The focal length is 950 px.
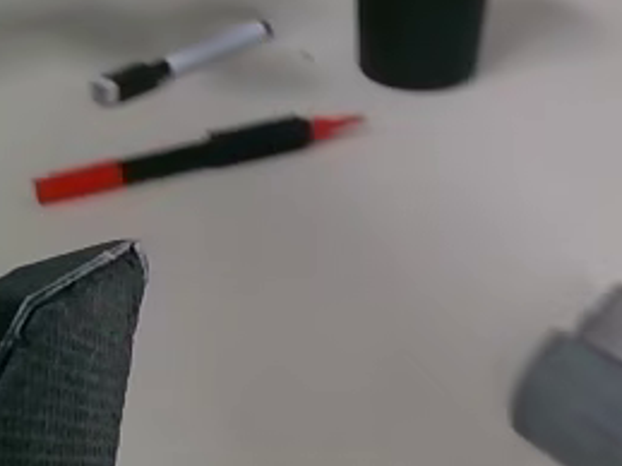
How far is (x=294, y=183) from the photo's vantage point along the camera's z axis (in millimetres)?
380

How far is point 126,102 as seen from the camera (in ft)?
1.443

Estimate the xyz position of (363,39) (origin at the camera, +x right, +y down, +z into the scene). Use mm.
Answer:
(26, -92, 449)

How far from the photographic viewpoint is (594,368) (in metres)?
0.248

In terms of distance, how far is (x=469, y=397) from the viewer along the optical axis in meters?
0.278

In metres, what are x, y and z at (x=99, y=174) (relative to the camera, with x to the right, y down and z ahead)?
(-0.081, -0.023, 0.373)

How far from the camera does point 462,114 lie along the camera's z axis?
430mm

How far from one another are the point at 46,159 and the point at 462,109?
7.19 inches

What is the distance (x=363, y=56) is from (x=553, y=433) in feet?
0.810

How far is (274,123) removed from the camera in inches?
15.70

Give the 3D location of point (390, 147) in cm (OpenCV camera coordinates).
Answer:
(3.4, -3.6, 40.4)

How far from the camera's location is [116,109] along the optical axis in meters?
0.433

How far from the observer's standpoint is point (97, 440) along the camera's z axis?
8.8cm

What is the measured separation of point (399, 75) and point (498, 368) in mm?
197

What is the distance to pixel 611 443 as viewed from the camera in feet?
0.795

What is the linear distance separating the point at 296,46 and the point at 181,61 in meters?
0.062
